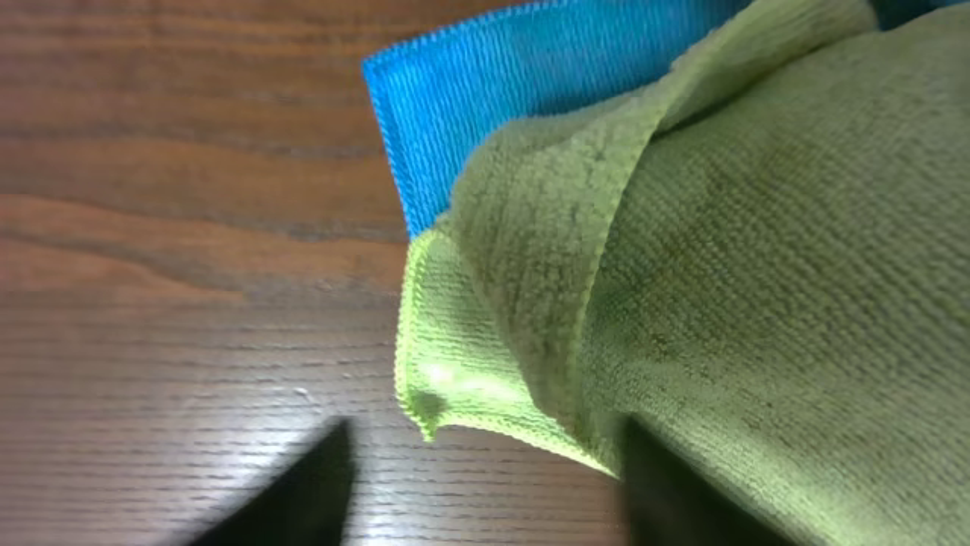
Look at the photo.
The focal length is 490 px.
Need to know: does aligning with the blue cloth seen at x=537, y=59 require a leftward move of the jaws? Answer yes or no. no
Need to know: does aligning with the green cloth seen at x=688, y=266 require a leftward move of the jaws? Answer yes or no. no
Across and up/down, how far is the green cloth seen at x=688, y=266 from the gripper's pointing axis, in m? It's 0.039 m to the right and 0.034 m up in the gripper's frame.
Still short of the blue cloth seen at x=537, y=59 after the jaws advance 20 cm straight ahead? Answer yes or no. no
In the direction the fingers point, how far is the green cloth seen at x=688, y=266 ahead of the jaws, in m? Something like 0.012 m.
